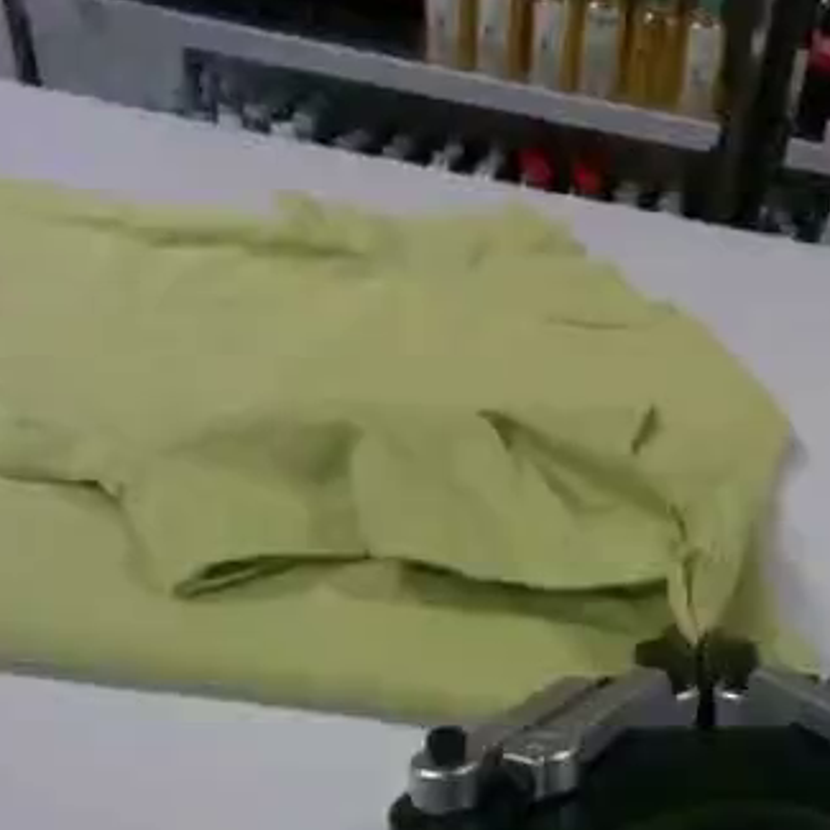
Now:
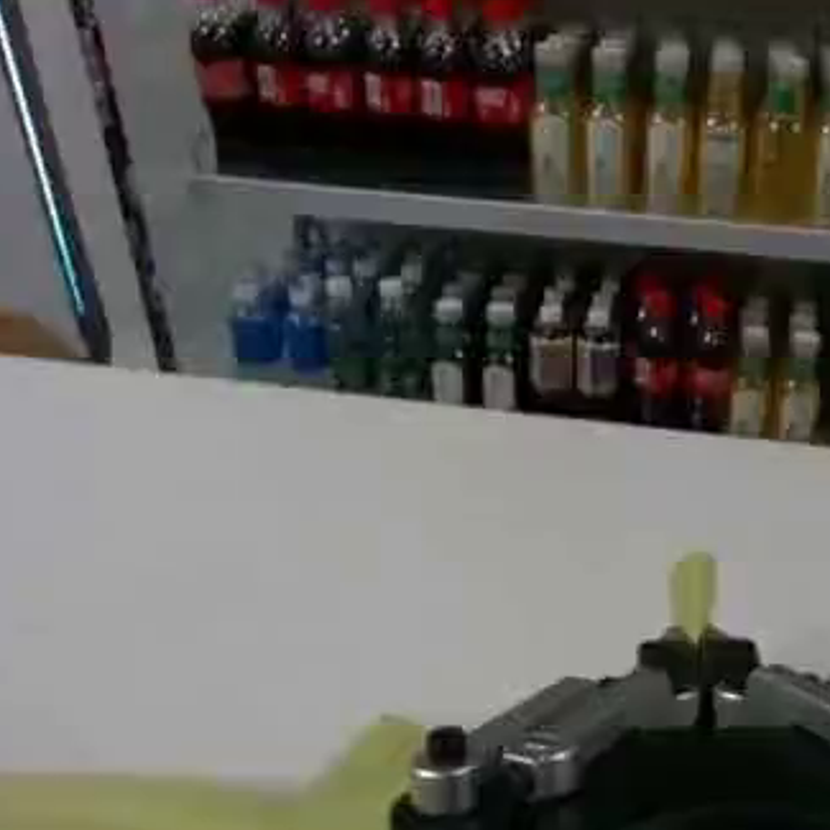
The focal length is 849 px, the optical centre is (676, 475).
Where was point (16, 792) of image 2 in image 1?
[19, 272]
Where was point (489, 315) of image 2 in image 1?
hidden
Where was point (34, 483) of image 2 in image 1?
out of view
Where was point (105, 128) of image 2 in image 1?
out of view
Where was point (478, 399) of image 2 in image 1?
hidden
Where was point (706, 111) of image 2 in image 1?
out of view
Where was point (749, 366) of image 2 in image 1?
hidden
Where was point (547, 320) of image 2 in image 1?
hidden
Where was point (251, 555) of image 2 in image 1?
[174, 201]
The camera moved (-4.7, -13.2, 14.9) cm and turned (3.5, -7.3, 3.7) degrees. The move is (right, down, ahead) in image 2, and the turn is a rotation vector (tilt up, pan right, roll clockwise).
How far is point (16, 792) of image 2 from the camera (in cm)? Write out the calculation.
In image 1: (19, 272)
Lens distortion: too large to triangulate
Estimated depth ≈ 22.9 cm
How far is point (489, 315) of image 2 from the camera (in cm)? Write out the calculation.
In image 1: hidden, so can't triangulate
Estimated depth ≈ 119.2 cm
